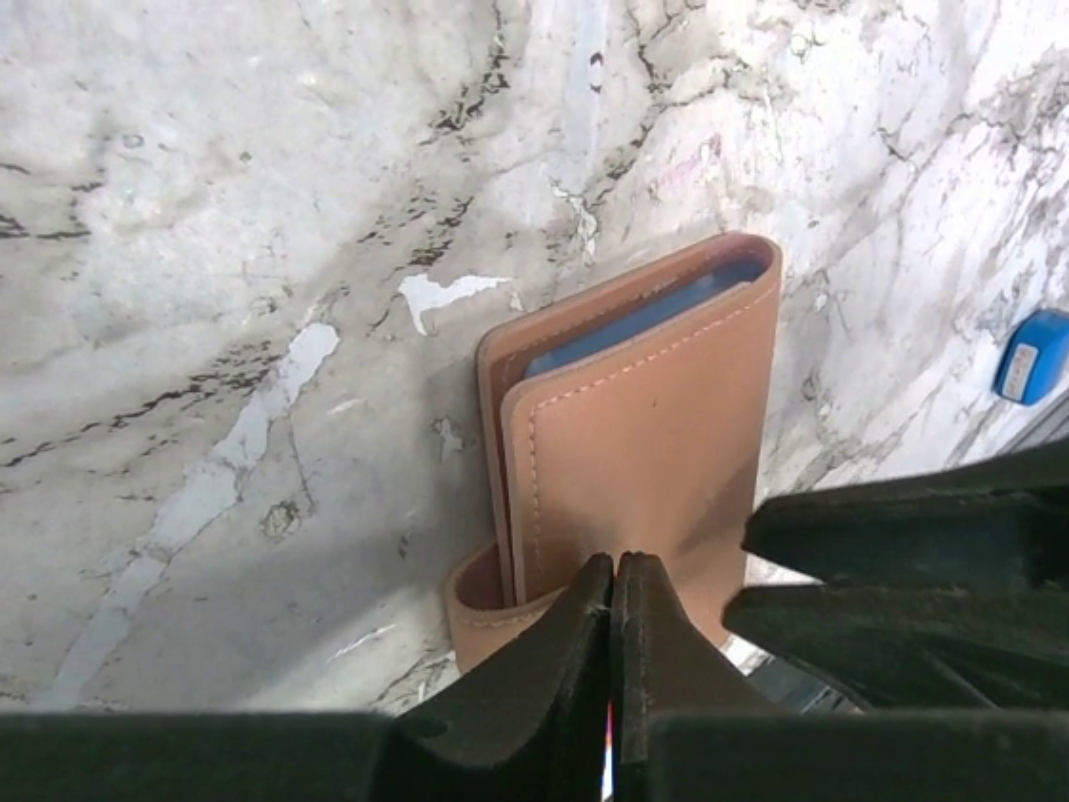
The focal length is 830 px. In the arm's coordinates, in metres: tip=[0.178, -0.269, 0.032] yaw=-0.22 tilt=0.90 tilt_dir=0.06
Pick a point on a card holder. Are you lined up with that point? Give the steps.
Card holder: pixel (624, 433)
Going straight down, the gripper lands at: (520, 512)
Error right in the image ≈ 0.011 m
Error up in the image ≈ 0.021 m
Image right, in the arm's axes = (cos(yaw), sin(yaw)) = (cos(-0.22), sin(-0.22)) = (0.976, -0.218)
Image up, in the arm's axes = (-sin(yaw), cos(yaw)) = (0.218, 0.976)
Move = error right × image right + error up × image up = 0.011 × (0.976, -0.218) + 0.021 × (0.218, 0.976) = (0.015, 0.018) m
Target = tip + move = (0.178, -0.269) + (0.015, 0.018) = (0.193, -0.251) m
Length of the move = √(0.015² + 0.018²) = 0.023 m
Lined up (within 0.02 m)? 0.023 ≥ 0.02, so no
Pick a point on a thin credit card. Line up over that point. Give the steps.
Thin credit card: pixel (736, 271)
Going straight down, the gripper lands at: (520, 512)
Error right in the image ≈ 0.057 m
Error up in the image ≈ 0.033 m
Image right, in the arm's axes = (cos(yaw), sin(yaw)) = (cos(-0.22), sin(-0.22)) = (0.976, -0.218)
Image up, in the arm's axes = (-sin(yaw), cos(yaw)) = (0.218, 0.976)
Move = error right × image right + error up × image up = 0.057 × (0.976, -0.218) + 0.033 × (0.218, 0.976) = (0.063, 0.020) m
Target = tip + move = (0.178, -0.269) + (0.063, 0.020) = (0.241, -0.249) m
Length of the move = √(0.063² + 0.020²) = 0.066 m
Lined up before the move (within 0.02 m)? 0.066 ≥ 0.02, so no
